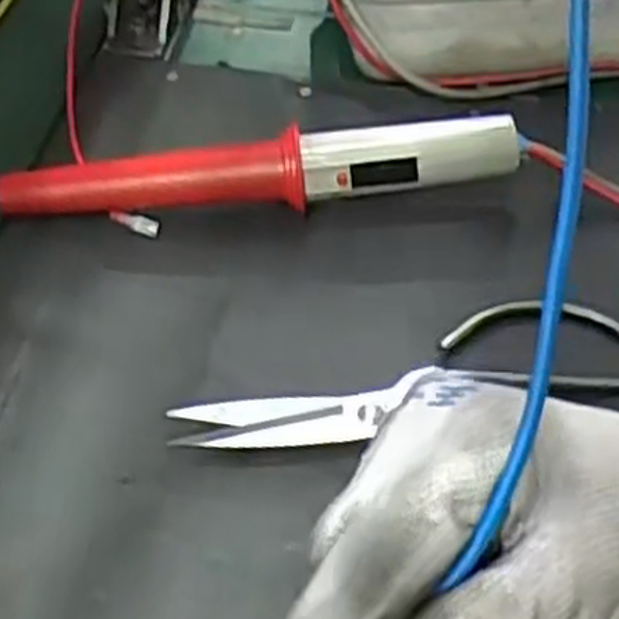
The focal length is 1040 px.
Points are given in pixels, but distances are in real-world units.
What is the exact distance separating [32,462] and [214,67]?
273 mm

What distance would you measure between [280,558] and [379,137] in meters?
0.207

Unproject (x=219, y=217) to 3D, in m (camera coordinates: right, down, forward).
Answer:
(-0.045, -0.045, 0.513)

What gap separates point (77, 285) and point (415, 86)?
0.215 m

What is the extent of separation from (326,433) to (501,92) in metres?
0.253

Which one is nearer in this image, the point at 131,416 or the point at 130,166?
the point at 131,416

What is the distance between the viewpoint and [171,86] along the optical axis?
0.593 meters

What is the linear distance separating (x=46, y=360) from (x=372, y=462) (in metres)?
0.240

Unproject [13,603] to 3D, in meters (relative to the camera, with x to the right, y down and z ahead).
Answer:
(-0.111, 0.110, 0.390)

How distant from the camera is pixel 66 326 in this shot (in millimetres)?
475

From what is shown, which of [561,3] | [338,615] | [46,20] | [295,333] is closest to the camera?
[338,615]

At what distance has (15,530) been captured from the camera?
409 mm

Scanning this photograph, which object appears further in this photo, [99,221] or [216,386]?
[99,221]

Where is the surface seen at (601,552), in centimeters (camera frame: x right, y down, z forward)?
(6.6, 5.5, 23.8)

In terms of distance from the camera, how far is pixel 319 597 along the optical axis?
228mm

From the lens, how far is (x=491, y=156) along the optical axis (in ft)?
1.629

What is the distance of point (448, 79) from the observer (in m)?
0.576

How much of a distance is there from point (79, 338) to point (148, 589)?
0.418 ft

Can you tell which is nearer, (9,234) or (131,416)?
(131,416)

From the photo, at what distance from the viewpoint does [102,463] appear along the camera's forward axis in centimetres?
43.2

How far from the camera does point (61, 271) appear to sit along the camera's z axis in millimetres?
491

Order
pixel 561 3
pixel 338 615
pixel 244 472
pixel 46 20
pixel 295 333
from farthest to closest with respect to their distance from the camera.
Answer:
pixel 46 20 → pixel 561 3 → pixel 295 333 → pixel 244 472 → pixel 338 615

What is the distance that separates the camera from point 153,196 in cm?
50.7
